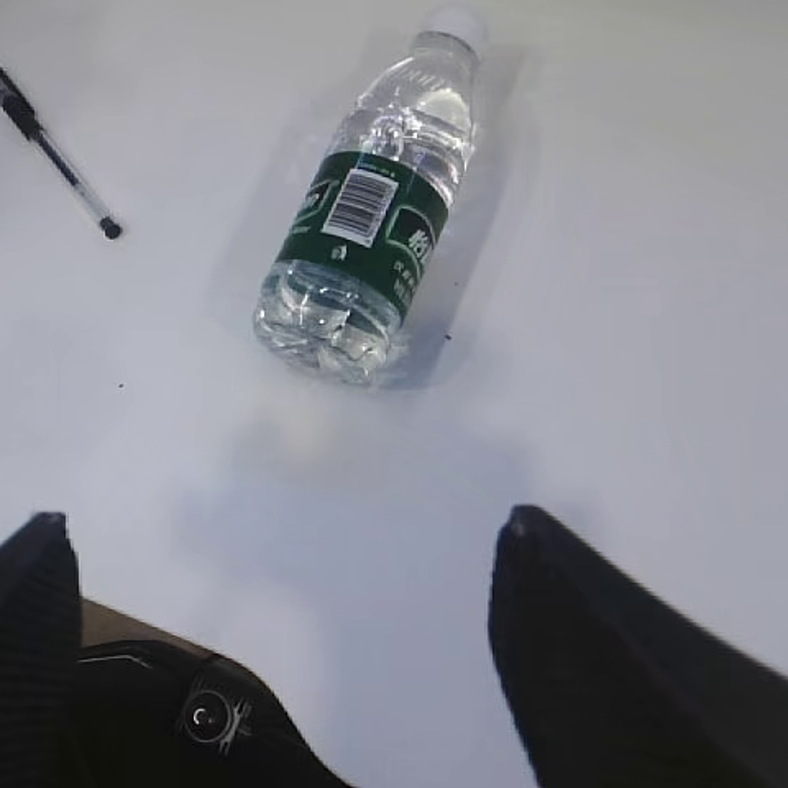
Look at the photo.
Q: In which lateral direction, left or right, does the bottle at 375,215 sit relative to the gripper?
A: Right
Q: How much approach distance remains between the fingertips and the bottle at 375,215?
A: About 8.5 inches
